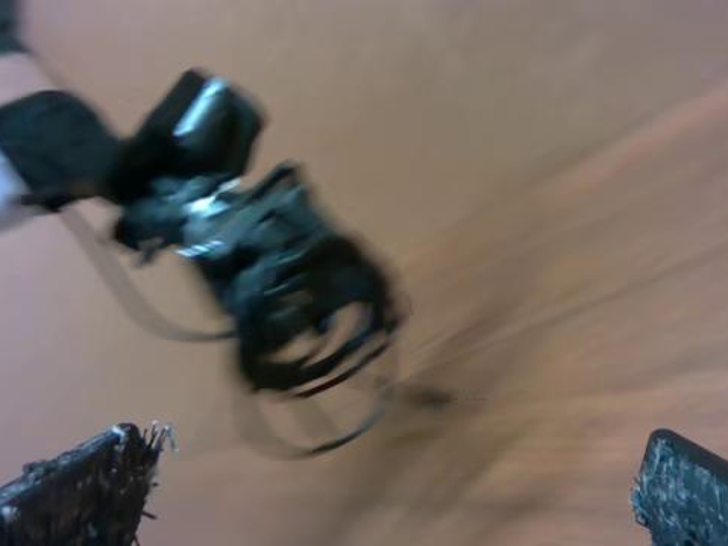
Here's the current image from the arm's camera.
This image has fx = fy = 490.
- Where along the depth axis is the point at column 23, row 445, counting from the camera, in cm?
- 86.8 cm
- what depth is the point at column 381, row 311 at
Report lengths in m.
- 0.305 m
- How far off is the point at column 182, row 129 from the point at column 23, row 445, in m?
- 0.785 m
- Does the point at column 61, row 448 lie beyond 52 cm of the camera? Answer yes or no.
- yes
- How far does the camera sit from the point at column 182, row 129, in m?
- 0.347 m
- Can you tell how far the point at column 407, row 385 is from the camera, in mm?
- 516 mm
